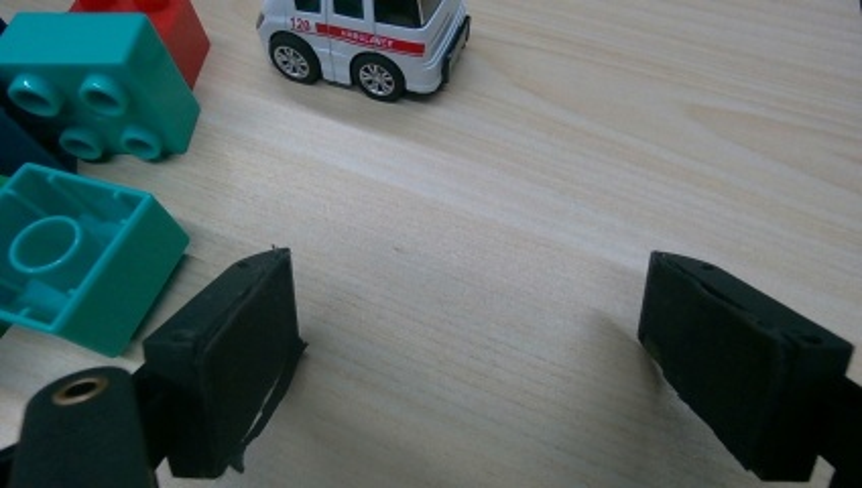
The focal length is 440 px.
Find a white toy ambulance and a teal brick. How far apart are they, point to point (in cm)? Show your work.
White toy ambulance: at (379, 45), depth ≈ 12.5 cm
Teal brick: at (94, 242), depth ≈ 9.2 cm
Gap across the image ≈ 7.9 cm
Depth gap = 12.5 − 9.2 = 3.3 cm
Straight-line distance = √(gap across the image² + depth gap²) = √(7.9² + 3.3²) = 8.6 cm
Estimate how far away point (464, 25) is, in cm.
13.9
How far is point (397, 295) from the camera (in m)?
0.108
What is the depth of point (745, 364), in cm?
6.4
